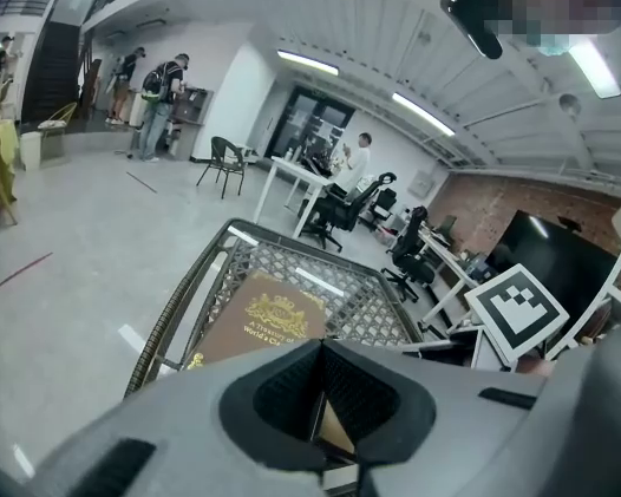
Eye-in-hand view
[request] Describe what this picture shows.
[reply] A gripper's wide-angle view shows a brown book with gold decoration on a woven surface, in a bright office-like room with desks, chairs and several people.
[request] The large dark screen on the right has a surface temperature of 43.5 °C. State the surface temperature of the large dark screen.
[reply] 43.5 °C
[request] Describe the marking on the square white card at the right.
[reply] It has a black square border around a blocky black-and-white pattern, like a fiducial marker.
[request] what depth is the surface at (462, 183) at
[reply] 3.17 metres
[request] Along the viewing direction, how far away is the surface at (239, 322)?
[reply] 0.22 metres
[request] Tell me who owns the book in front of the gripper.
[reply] I can't tell who owns the book from the photo.
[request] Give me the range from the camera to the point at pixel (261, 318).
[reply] 0.24 metres
